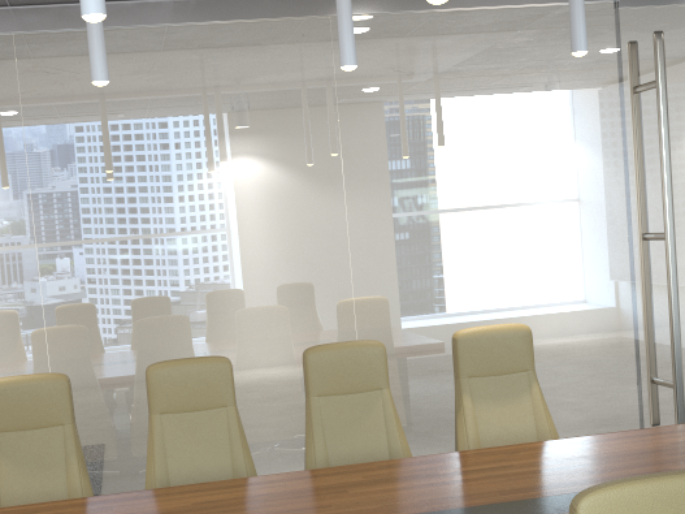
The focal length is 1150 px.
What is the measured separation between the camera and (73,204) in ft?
23.9

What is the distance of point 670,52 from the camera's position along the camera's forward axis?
26.5 feet

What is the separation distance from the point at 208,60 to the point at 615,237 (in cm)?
301

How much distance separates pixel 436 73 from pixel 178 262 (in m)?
2.11

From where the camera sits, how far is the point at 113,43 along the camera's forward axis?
734 centimetres

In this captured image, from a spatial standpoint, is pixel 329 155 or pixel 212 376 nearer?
pixel 212 376

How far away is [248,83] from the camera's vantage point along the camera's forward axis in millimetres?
7500

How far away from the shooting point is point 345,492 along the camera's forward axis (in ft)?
15.5

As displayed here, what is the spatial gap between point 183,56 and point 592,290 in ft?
10.4

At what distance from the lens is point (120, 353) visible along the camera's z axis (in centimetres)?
736

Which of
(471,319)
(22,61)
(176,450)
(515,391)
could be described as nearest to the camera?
(176,450)

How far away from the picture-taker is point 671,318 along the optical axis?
789 cm

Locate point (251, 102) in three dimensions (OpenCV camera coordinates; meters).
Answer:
(-0.59, -0.99, 7.51)

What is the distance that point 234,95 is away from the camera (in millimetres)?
7484

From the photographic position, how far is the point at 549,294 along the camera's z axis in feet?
25.9

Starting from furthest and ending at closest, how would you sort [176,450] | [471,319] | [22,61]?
[471,319], [22,61], [176,450]

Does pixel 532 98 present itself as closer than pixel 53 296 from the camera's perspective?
No

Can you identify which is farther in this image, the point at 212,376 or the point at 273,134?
the point at 273,134

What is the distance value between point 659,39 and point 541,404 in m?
3.04

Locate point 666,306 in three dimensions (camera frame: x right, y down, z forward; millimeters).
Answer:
(2274, 349, 8118)

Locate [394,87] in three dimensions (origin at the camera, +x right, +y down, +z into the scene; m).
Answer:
(0.34, -1.11, 7.69)

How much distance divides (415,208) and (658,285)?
1.84 meters

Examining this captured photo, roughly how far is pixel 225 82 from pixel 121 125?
0.72 meters
